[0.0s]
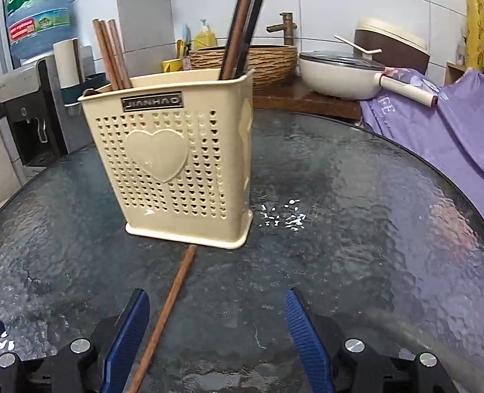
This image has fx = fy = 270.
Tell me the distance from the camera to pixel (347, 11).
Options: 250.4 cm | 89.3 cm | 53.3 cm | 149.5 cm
89.3 cm
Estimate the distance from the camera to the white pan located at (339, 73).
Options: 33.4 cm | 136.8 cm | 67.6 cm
67.6 cm
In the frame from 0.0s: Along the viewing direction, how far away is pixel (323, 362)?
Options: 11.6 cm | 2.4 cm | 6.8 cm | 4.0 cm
6.8 cm
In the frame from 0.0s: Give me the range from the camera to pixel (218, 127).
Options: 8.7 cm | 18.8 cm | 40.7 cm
18.8 cm
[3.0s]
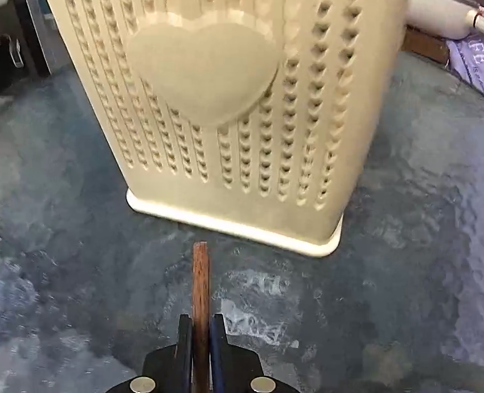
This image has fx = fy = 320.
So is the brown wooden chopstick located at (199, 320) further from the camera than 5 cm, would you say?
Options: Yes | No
Yes
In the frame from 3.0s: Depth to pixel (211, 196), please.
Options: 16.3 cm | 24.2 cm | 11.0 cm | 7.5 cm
16.3 cm
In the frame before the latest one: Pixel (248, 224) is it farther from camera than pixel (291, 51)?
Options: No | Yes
No
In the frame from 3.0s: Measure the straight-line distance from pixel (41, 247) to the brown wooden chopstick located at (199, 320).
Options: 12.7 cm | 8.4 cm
12.7 cm
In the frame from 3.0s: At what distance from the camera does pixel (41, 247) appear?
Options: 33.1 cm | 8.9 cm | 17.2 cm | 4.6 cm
17.2 cm
